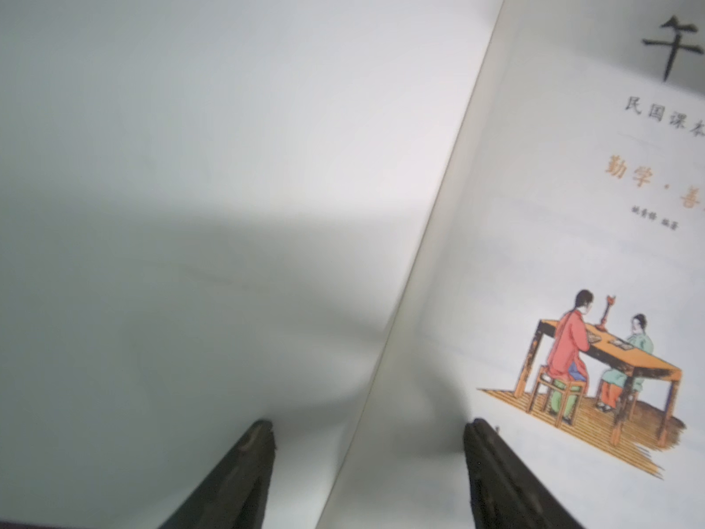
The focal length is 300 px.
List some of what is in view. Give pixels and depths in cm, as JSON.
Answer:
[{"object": "book", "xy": [151, 297], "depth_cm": 9.5}]

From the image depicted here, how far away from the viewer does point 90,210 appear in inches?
3.55

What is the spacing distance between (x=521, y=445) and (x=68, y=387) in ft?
0.455

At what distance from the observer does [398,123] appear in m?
0.116

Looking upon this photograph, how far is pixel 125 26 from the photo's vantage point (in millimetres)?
92

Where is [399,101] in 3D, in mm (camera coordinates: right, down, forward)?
(19, -61, 117)

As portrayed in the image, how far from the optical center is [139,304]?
0.308 feet

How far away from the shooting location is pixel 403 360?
0.103 m

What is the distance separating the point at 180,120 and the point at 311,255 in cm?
5.7

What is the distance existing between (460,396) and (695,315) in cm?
8.3

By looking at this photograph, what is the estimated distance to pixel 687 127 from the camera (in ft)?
0.323

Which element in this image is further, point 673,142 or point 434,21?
point 434,21

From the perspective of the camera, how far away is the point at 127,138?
92 mm

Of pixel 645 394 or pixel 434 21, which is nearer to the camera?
pixel 645 394

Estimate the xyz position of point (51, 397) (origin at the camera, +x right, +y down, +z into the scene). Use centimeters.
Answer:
(-8.4, 3.5, 8.8)

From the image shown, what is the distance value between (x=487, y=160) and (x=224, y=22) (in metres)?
0.099

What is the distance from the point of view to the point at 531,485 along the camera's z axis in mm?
65
